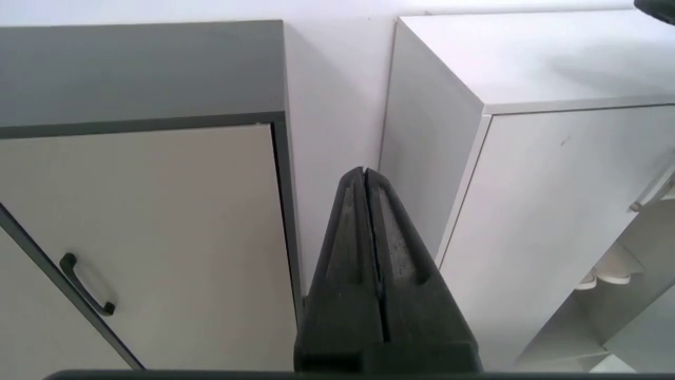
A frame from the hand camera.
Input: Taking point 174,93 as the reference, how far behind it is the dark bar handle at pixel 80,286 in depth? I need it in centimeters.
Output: 6.8cm
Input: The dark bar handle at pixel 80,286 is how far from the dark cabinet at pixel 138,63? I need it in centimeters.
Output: 23.7cm
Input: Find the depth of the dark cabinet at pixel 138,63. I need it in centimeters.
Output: 34.4cm
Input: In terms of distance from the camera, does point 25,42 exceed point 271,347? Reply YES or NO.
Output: NO
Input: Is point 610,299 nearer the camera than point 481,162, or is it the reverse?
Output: point 481,162
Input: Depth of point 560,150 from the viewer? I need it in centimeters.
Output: 31.8cm
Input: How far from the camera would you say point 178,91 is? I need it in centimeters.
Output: 29.2cm
